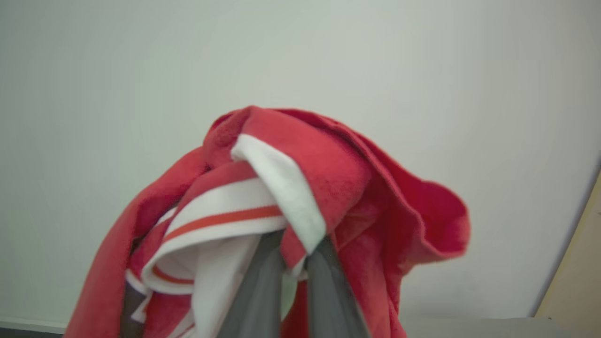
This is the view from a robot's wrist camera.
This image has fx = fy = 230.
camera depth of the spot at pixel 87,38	0.44 metres
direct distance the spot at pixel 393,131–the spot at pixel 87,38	0.71 metres
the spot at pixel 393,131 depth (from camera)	0.60 metres
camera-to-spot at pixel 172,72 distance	0.48 metres
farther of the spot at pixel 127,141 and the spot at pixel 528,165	the spot at pixel 528,165
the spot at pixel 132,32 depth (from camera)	0.45 metres
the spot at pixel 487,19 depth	0.56 metres
